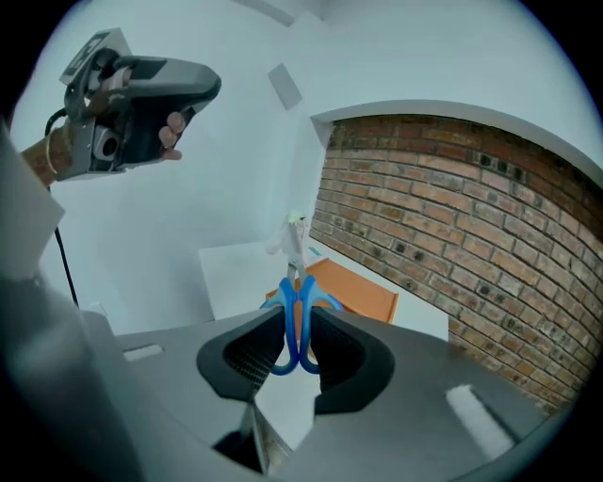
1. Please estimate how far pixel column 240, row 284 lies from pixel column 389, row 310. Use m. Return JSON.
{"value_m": 0.397}
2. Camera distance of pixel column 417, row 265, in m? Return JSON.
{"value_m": 0.453}
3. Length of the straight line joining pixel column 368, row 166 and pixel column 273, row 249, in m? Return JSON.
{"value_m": 0.572}
